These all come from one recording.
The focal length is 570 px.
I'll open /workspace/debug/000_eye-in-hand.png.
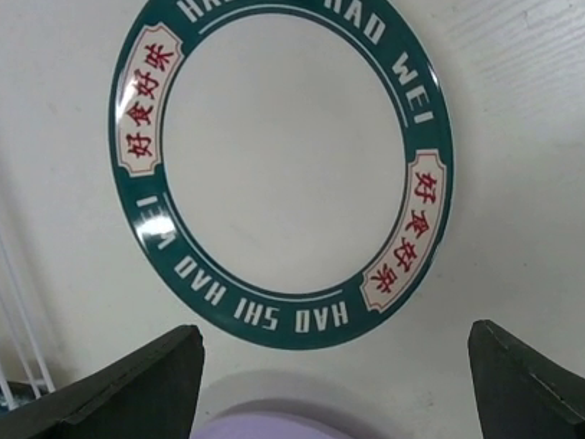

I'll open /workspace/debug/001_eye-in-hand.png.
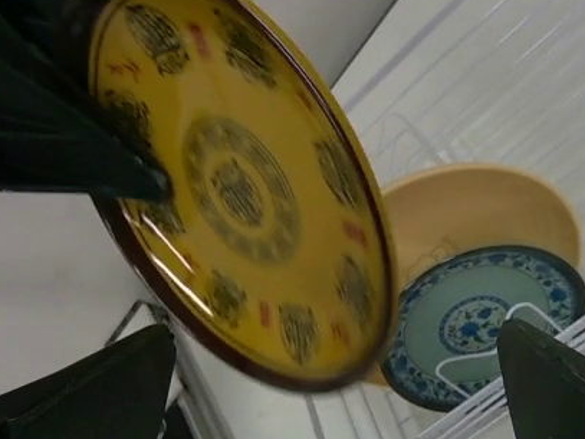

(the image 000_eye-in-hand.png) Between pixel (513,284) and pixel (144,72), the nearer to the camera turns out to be pixel (513,284).
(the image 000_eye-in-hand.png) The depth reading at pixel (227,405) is 14 inches.
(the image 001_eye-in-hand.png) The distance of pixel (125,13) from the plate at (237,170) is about 2 inches.
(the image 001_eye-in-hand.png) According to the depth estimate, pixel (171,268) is 9 inches from the camera.
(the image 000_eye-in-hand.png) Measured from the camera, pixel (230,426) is 13 inches away.
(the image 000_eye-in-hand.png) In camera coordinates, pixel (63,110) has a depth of 14 inches.
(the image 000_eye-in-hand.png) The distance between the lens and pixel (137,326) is 15 inches.
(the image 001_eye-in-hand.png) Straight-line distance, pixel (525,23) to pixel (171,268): 19 inches.
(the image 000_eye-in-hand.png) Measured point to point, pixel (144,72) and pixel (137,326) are 6 inches apart.
